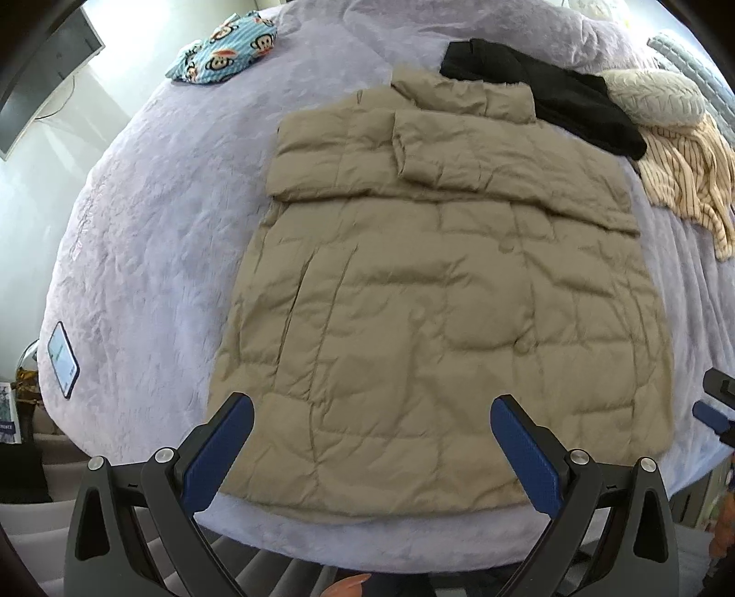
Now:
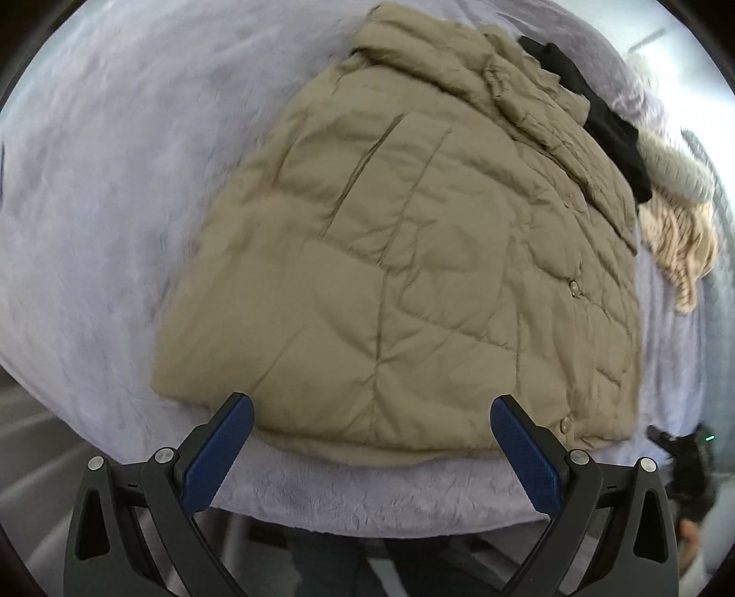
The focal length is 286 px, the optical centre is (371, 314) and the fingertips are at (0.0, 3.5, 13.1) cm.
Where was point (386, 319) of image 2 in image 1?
[315, 437]
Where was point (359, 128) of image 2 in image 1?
[277, 295]
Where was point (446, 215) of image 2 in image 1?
[349, 347]
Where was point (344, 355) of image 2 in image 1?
[293, 461]
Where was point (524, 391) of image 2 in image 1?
[448, 467]
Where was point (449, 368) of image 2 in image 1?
[366, 462]
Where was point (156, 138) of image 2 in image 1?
[170, 325]
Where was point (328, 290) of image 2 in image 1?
[278, 425]
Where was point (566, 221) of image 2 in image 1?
[493, 282]
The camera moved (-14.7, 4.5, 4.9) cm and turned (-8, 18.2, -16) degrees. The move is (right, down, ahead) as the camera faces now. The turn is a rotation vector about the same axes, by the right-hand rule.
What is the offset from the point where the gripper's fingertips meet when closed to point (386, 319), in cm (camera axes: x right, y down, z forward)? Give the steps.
Match in image 1: (315, 437)
Lens distortion: small
With the camera's turn undone = (315, 437) rotated by (8, -18.2, 16) degrees = (186, 371)
Parallax in x = 186 - 386 = -200 px
Pixels from centre = 186 - 371 = -185 px
Depth = (focal length * move right - pixels from centre * move ahead) / parallax = (286 * (-14.7) - (-185) * 4.9) / (-200) = (-4204.2 - (-906.5)) / (-200) = -3297.7 / (-200) = 16.5 cm
Right of the camera = (x - centre x) * depth / focal length = (386 - 371) * 16.5 / 286 = 0.9 cm
Down from the camera = (y - centre y) * depth / focal length = (319 - 314) * 16.5 / 286 = 0.3 cm
Offset = (right, down, depth) - fingertips = (0.9, 0.3, 16.5) - (0.0, 3.5, 13.1) = (0.9, -3.2, 3.4) cm
Would closing now pinch that exact spot? no
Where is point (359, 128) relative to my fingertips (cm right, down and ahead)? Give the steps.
Match in image 1: (277, 295)
Lens distortion: noticeable, but triangulation still works here
With the camera's turn undone = (277, 295) rotated by (8, -18.2, 16) degrees = (175, 202)
Parallax in x = 175 - 359 = -184 px
Pixels from centre = 175 - 371 = -196 px
Depth = (focal length * move right - pixels from centre * move ahead) / parallax = (286 * (-14.7) - (-196) * 4.9) / (-184) = (-4204.2 - (-960.4)) / (-184) = -3243.8 / (-184) = 17.6 cm
Right of the camera ≈ -0.8 cm
Down from the camera ≈ -13.5 cm
Offset = (right, down, depth) - fingertips = (-0.8, -13.5, 17.6) - (0.0, 3.5, 13.1) = (-0.8, -17.0, 4.5) cm
Would closing now pinch that exact spot? no
